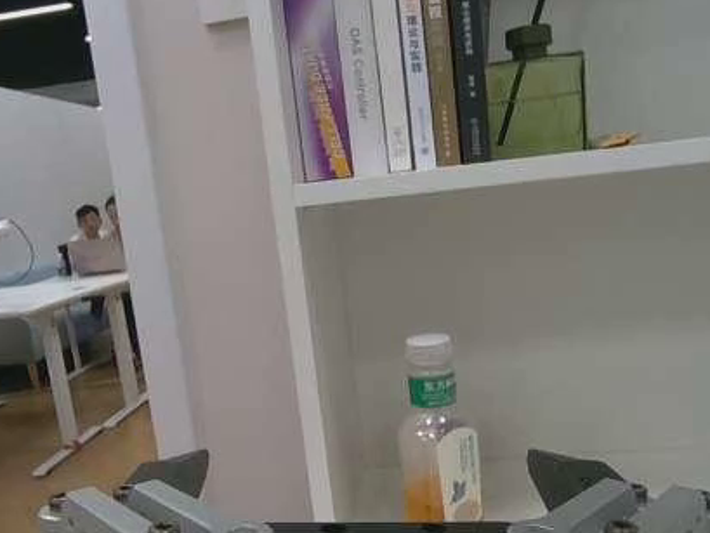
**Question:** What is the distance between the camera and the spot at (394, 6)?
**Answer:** roughly 57.4cm

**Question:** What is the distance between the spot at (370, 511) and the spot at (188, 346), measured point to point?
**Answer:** roughly 30.3cm

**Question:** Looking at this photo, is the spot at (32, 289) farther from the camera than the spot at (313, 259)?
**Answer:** yep

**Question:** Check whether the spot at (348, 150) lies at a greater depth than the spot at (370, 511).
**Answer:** nope

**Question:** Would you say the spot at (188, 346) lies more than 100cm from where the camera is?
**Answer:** nope

